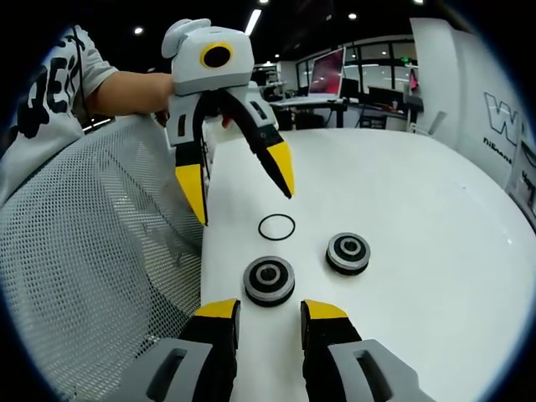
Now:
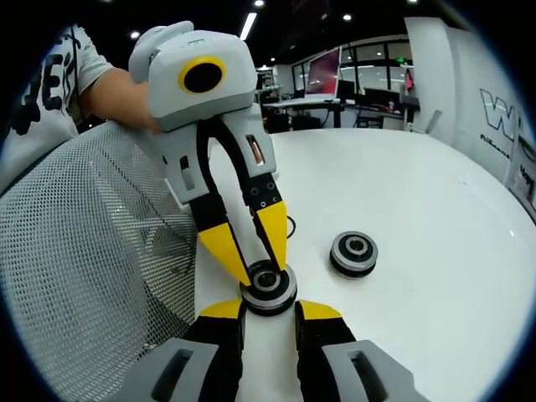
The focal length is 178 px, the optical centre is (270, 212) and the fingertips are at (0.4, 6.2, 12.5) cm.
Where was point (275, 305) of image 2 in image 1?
[275, 297]
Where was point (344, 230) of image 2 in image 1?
[339, 232]
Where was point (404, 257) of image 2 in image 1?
[396, 258]
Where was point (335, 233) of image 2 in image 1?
[331, 234]
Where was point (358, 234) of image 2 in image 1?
[352, 236]
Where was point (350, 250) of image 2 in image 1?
[344, 251]
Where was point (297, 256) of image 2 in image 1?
[296, 254]
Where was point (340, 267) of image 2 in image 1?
[335, 266]
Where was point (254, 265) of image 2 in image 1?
[257, 261]
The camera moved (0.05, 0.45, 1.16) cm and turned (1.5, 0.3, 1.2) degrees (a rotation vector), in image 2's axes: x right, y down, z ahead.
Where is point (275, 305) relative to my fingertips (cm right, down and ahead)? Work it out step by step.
Match in image 1: (275, 297)
Lens distortion: small
Corrected for the turn = (275, 297) rotated by (-1.5, -0.3, -1.2) degrees = (276, 303)
Parallax in y = 303 - 305 = -2 px, too small to triangulate
Estimated depth ≈ 11.1 cm
Right of the camera ≈ 0.4 cm
Down from the camera ≈ 6.4 cm
Offset = (right, down, depth) - fingertips = (0.4, 6.4, 11.1) - (0.4, 6.2, 12.5) = (0.0, 0.2, -1.4) cm
If I closed now, would that point be between the fingertips? yes
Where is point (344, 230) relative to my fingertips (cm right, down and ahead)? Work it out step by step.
Match in image 1: (339, 232)
Lens distortion: small
Corrected for the turn = (339, 232) rotated by (-1.5, -0.3, -1.2) degrees = (339, 235)
Parallax in x = 339 - 344 = -5 px, too small to triangulate
Estimated depth ≈ 17.4 cm
Right of the camera ≈ 7.8 cm
Down from the camera ≈ 1.9 cm
Offset = (right, down, depth) - fingertips = (7.8, 1.9, 17.4) - (0.4, 6.2, 12.5) = (7.4, -4.3, 4.9) cm
If I closed now, would that point be between the fingertips? no
